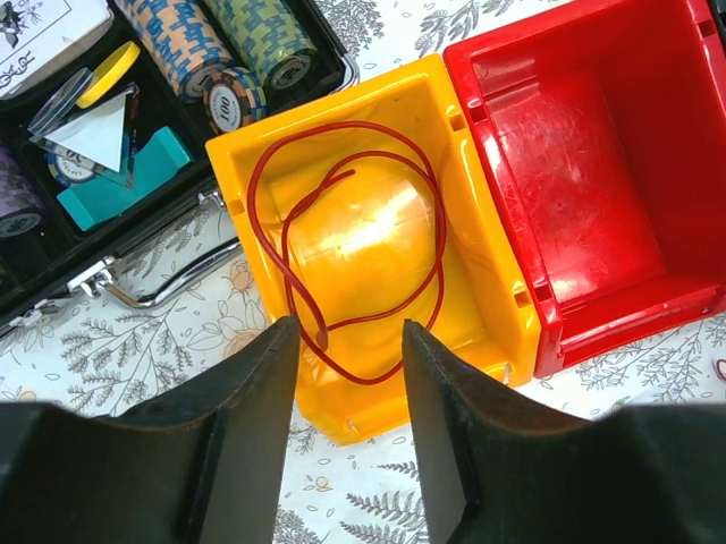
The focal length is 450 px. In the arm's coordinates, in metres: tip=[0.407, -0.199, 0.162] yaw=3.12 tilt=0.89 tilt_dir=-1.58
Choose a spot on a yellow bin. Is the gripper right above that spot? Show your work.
Yellow bin: pixel (361, 246)
Going straight down, the gripper lands at: (355, 307)
Error right in the picture ≈ 0.003 m
Error up in the picture ≈ 0.039 m
Picture right, in the arm's axes = (cos(yaw), sin(yaw)) = (cos(3.12), sin(3.12)) = (-1.000, 0.022)
Picture up, in the arm's axes = (-sin(yaw), cos(yaw)) = (-0.022, -1.000)
Move = error right × picture right + error up × picture up = 0.003 × (-1.000, 0.022) + 0.039 × (-0.022, -1.000) = (-0.004, -0.039) m
Goal = tip + move = (0.407, -0.199) + (-0.004, -0.039) = (0.403, -0.238) m
Length of the move = √((-0.004)² + (-0.039)²) = 0.039 m
Lined up (within 0.02 m)? 0.039 ≥ 0.02, so no
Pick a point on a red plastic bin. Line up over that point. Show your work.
Red plastic bin: pixel (591, 99)
Going straight down, the gripper lands at: (355, 307)
Error right in the picture ≈ 0.148 m
Error up in the picture ≈ 0.132 m
Picture right, in the arm's axes = (cos(yaw), sin(yaw)) = (cos(3.12), sin(3.12)) = (-1.000, 0.022)
Picture up, in the arm's axes = (-sin(yaw), cos(yaw)) = (-0.022, -1.000)
Move = error right × picture right + error up × picture up = 0.148 × (-1.000, 0.022) + 0.132 × (-0.022, -1.000) = (-0.151, -0.129) m
Goal = tip + move = (0.407, -0.199) + (-0.151, -0.129) = (0.256, -0.328) m
Length of the move = √((-0.151)² + (-0.129)²) = 0.199 m
Already lined up (within 0.02 m)? 0.199 ≥ 0.02, so no
